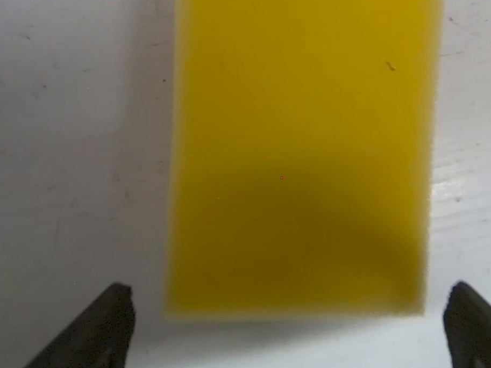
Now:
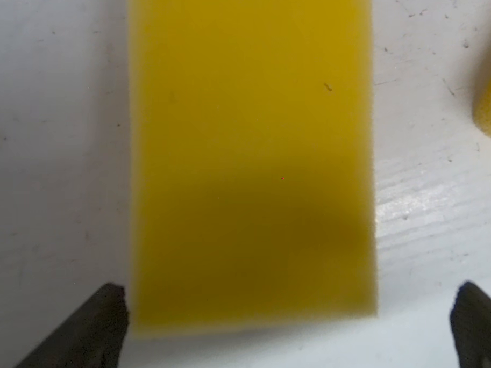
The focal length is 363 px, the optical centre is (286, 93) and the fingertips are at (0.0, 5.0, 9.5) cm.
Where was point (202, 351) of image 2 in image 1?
[229, 333]
